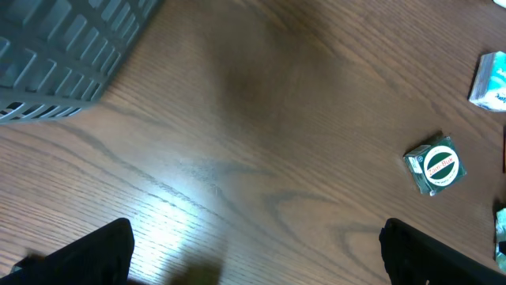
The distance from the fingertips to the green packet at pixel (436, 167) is 36.0 cm.
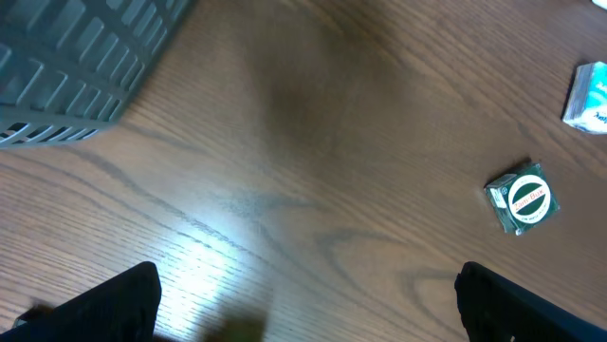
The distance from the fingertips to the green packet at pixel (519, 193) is 35.4 cm.
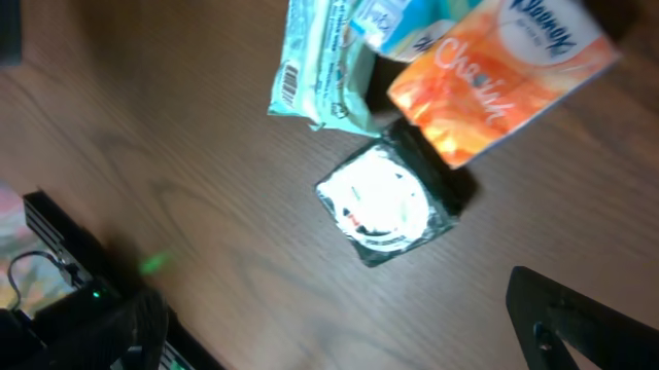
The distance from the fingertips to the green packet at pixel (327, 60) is 11.6 cm.
